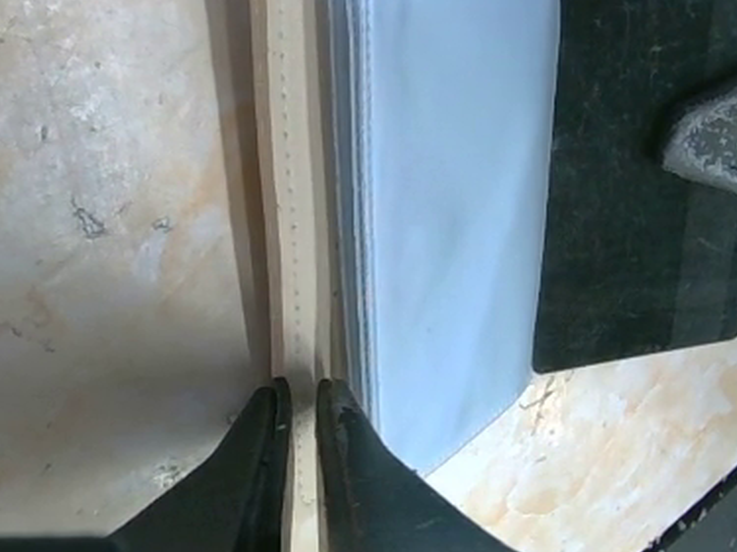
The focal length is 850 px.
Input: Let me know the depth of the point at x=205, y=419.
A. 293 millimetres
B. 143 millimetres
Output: B. 143 millimetres
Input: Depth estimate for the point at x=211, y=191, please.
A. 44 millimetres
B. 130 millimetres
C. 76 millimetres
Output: B. 130 millimetres
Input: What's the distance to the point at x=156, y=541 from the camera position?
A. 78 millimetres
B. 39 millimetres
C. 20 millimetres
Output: A. 78 millimetres
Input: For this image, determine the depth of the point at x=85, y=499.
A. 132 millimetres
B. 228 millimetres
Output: A. 132 millimetres
